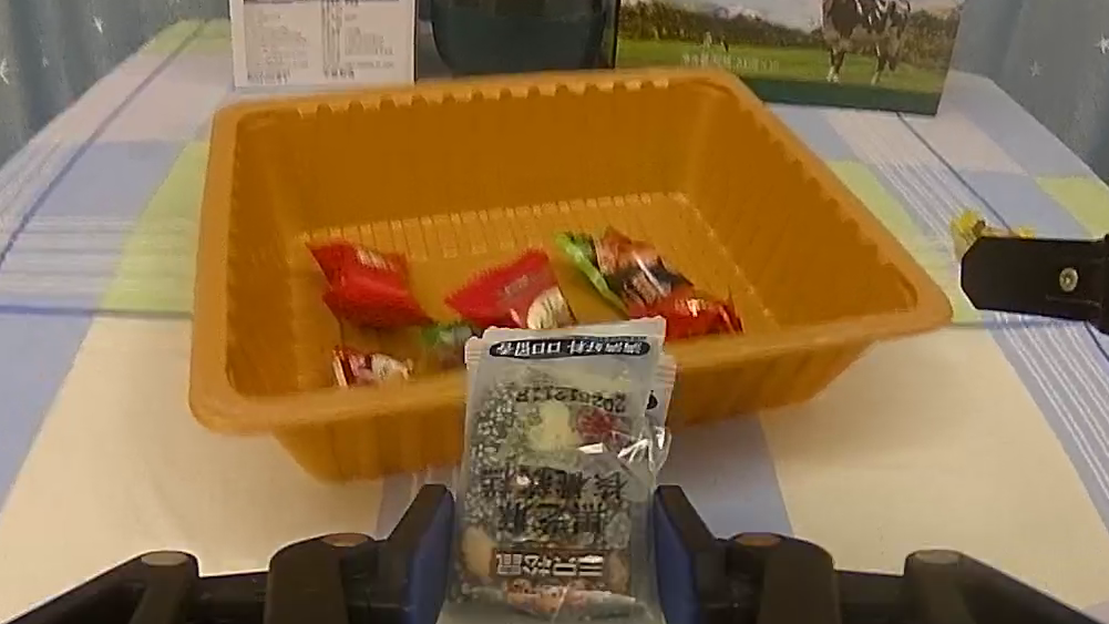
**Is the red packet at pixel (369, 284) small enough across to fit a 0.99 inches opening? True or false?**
False

